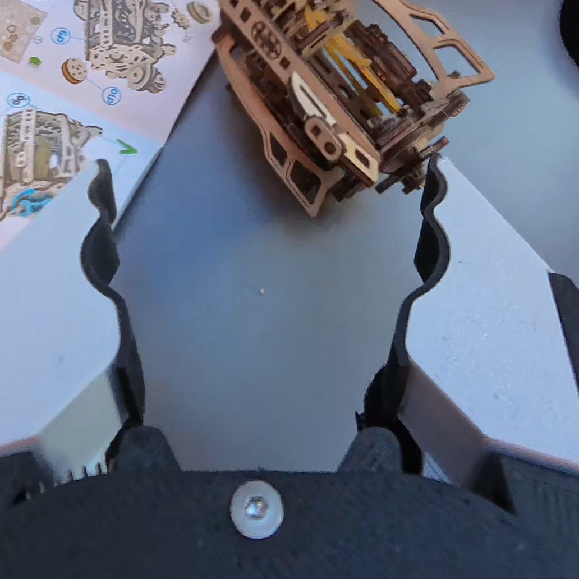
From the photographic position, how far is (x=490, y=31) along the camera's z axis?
0.741 ft

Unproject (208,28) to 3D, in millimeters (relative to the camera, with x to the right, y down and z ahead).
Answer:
(-39, -124, 192)

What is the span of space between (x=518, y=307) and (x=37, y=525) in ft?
0.252

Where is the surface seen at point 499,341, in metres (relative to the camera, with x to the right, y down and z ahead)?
(0.034, 0.007, 0.078)

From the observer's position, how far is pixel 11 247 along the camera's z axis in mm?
92

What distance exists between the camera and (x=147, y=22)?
0.608 feet

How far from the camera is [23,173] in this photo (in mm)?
167

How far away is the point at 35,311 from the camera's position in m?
0.080

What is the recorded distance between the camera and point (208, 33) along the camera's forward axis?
191 millimetres

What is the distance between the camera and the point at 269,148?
0.505ft

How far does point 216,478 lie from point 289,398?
13.0 centimetres

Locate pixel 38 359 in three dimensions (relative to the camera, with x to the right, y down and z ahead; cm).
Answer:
(-4.0, 1.0, 7.3)

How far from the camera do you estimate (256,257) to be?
19.0 centimetres

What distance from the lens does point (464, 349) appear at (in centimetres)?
7.7
